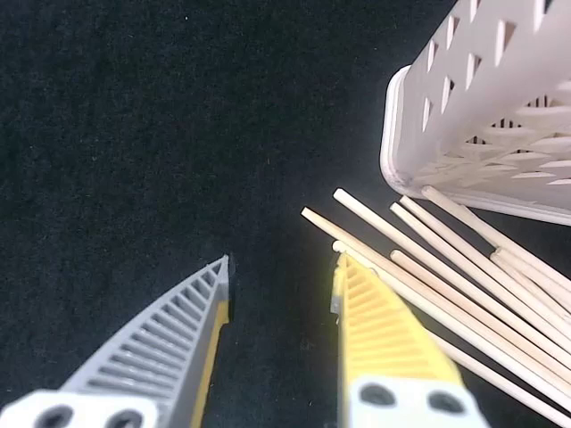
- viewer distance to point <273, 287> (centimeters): 18.8
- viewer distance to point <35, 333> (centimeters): 17.5
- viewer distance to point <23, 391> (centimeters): 17.0
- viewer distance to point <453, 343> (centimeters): 18.1
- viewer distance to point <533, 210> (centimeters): 19.6
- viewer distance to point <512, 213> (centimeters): 19.9
